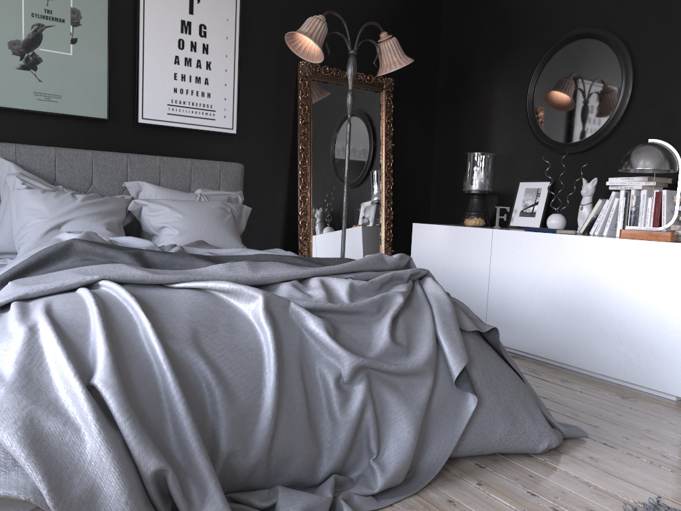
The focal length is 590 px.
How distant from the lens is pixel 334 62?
5.15 m

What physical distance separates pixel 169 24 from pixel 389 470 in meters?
3.65

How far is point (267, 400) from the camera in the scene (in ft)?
6.23

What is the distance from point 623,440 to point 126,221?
3.16m

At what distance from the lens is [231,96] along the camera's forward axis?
463 cm

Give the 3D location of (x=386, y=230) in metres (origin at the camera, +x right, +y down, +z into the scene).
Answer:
(0.42, -0.34, 5.44)

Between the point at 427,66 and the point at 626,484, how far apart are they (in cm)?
444

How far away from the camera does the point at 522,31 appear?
4917mm

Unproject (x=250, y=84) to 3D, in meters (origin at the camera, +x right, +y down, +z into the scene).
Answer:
(-0.73, -1.47, 4.75)

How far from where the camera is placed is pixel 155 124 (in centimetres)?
434

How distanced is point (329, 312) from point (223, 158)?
9.29ft

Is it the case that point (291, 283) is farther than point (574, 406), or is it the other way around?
point (574, 406)

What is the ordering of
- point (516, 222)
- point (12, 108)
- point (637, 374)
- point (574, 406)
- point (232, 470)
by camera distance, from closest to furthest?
point (232, 470) → point (574, 406) → point (637, 374) → point (12, 108) → point (516, 222)

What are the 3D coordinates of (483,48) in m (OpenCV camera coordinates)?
(1.28, -1.95, 5.28)

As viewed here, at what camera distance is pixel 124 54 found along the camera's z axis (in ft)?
13.8

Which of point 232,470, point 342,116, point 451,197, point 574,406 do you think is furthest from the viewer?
point 451,197

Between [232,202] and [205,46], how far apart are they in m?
1.19

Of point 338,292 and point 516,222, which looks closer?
point 338,292

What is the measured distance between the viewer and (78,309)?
6.08ft

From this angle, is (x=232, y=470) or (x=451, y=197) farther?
(x=451, y=197)

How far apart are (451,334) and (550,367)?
6.10 ft

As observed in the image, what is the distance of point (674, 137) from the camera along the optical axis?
388 cm

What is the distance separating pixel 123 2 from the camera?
13.7ft
